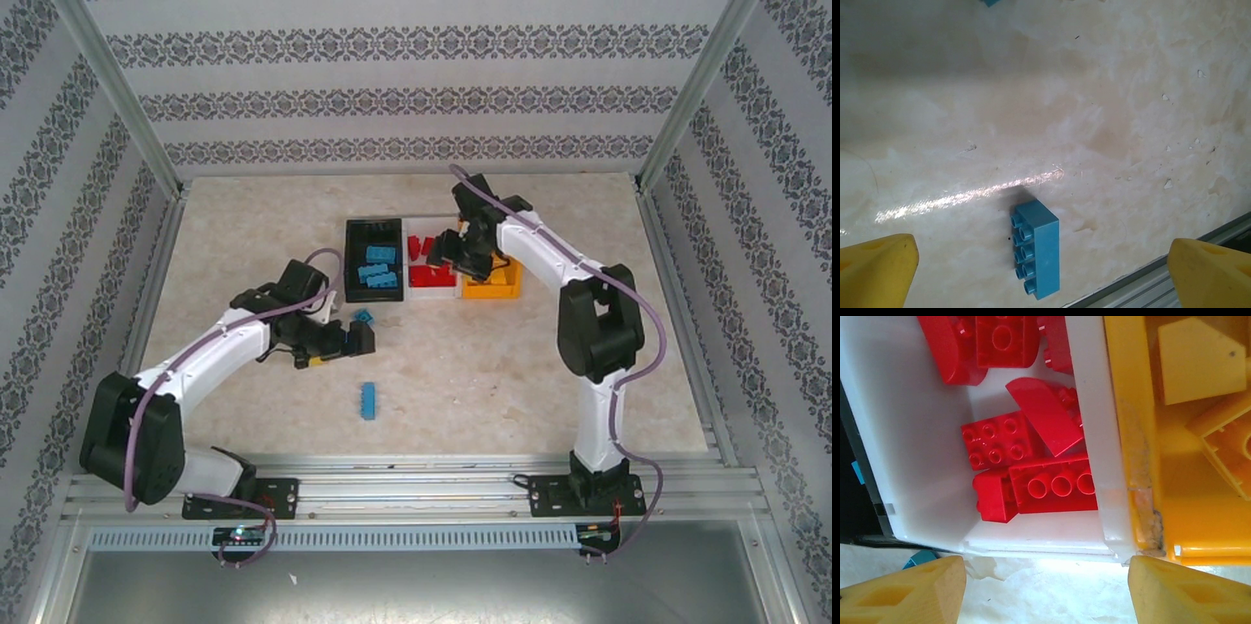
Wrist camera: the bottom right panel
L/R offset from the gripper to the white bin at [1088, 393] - right: 1.2 cm
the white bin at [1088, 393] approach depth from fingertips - 1.2 cm
